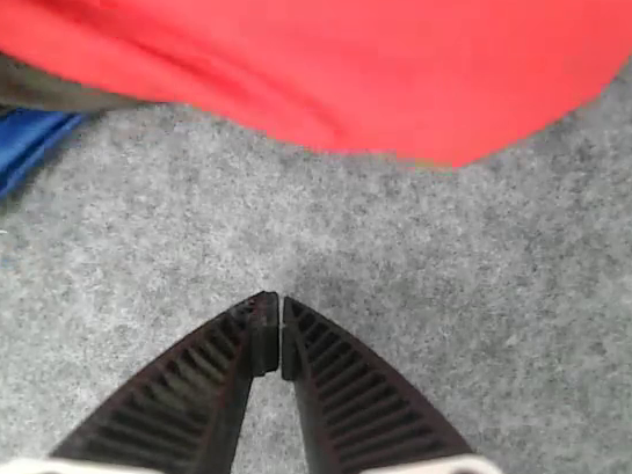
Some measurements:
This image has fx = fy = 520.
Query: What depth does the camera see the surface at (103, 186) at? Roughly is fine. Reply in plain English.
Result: About 14 centimeters.
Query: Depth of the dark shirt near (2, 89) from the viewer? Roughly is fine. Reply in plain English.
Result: About 13 centimeters.
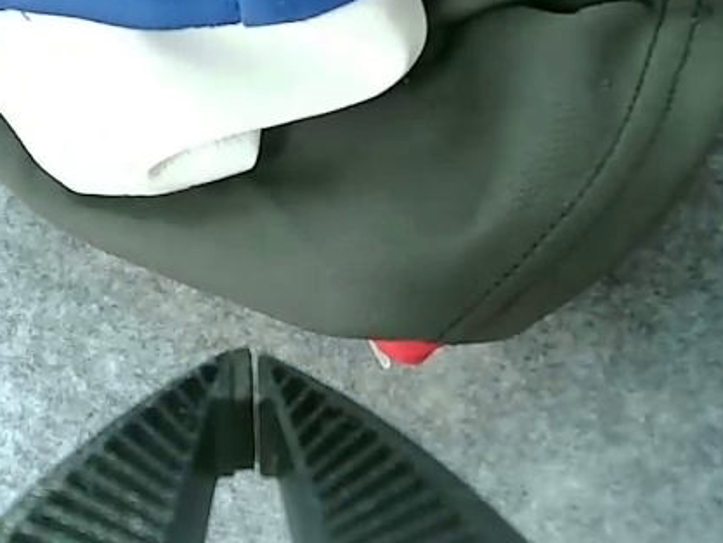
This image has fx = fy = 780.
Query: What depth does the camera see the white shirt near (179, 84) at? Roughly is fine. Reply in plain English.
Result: About 14 centimeters.
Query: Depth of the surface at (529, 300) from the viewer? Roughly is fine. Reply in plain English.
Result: About 16 centimeters.
